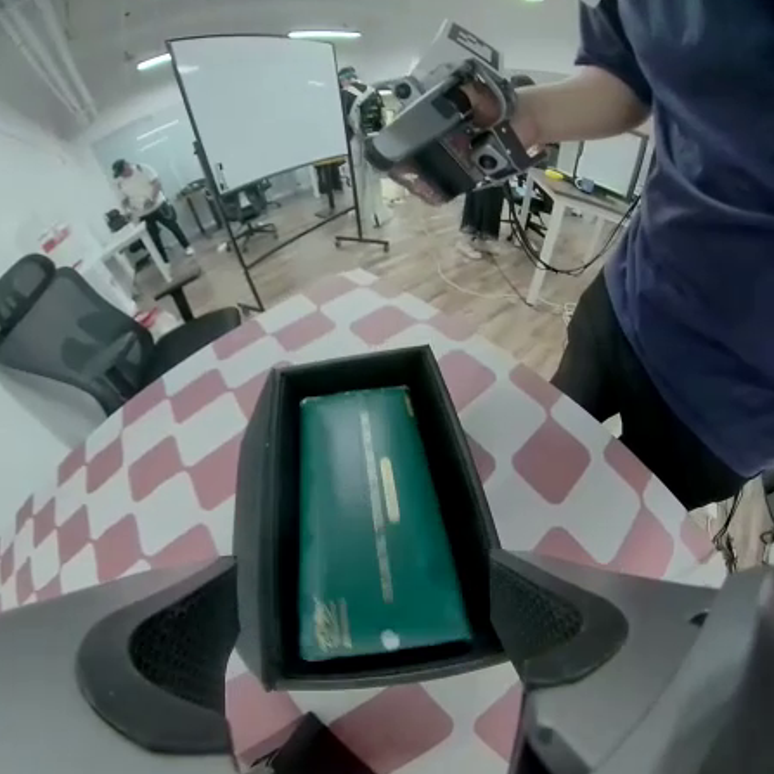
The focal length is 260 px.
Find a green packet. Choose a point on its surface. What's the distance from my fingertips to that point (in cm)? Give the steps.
Where the fingertips would meet: at (389, 546), depth ≈ 11.0 cm
Green packet: at (378, 574), depth ≈ 11.4 cm
Ahead = object depth - fingertip depth = 11.4 - 11.0 = 0.4 cm
Right of the fingertips ≈ -0.5 cm
Down from the fingertips ≈ 1.7 cm
Distance = sqrt(ahead^2 + right^2 + down^2) = sqrt(0.4^2 + (-0.5)^2 + 1.7^2) = 1.8 cm
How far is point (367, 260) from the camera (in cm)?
198.5
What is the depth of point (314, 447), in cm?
15.6
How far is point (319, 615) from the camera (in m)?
0.105
